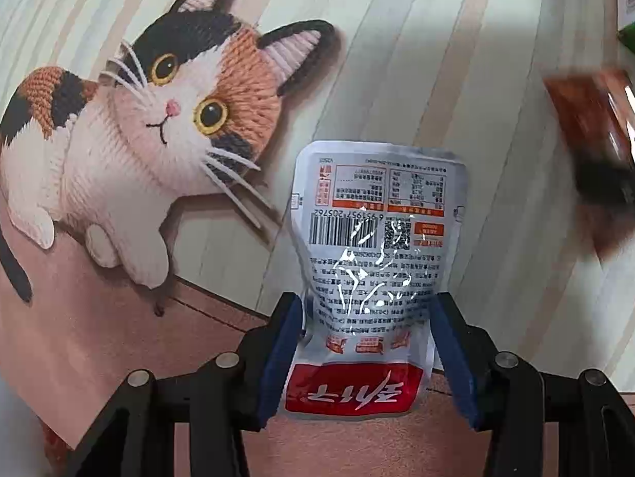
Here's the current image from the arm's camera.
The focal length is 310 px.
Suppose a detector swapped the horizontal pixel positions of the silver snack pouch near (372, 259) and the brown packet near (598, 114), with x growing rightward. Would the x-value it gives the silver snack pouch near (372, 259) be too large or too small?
too large
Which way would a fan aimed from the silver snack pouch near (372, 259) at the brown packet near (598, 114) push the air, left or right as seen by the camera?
right
